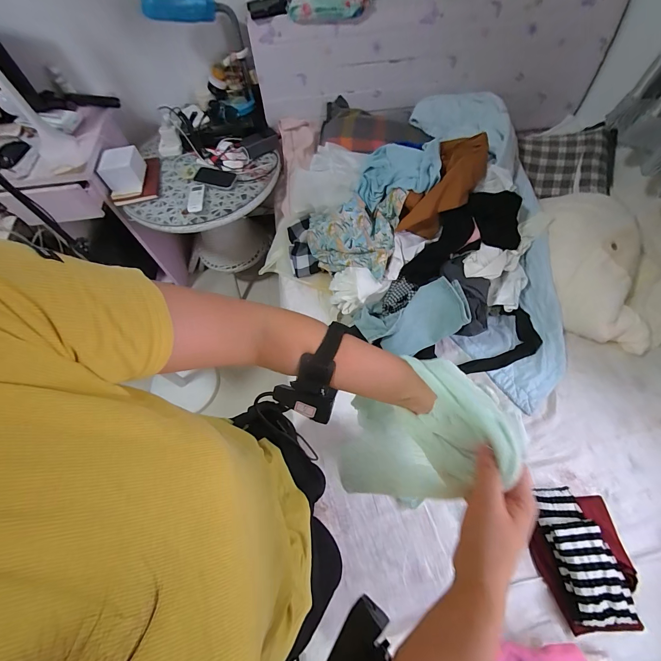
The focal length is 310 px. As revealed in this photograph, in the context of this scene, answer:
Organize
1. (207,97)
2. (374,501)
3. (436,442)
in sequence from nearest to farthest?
(436,442)
(374,501)
(207,97)

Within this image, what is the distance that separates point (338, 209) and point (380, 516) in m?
0.822

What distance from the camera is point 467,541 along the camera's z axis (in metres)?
0.259

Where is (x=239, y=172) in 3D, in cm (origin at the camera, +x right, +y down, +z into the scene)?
(-32.8, -56.8, 112.7)

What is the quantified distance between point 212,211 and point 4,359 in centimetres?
103.2

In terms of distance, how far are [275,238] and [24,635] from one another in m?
1.140

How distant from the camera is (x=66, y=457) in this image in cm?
16.5

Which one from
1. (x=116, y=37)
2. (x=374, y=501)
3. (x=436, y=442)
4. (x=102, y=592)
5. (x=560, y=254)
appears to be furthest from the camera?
(x=116, y=37)

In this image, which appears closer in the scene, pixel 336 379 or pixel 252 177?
pixel 336 379

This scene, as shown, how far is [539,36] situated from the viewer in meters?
1.053

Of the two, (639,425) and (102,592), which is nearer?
(102,592)

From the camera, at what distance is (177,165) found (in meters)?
1.193

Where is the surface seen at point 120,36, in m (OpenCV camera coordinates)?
(-0.677, -0.948, 1.009)

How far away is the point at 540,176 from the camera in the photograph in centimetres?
112.1

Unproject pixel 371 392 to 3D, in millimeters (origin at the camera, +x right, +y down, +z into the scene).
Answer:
(46, 68, 344)

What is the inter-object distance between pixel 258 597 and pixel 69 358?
216 mm

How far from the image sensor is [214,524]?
21.0cm

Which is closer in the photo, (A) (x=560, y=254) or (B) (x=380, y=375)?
(B) (x=380, y=375)

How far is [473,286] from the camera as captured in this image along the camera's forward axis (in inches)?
33.41

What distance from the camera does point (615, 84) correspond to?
1189 mm

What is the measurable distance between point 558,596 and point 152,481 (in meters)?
0.887

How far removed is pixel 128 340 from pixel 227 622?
0.185m

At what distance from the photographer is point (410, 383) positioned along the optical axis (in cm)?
32.7
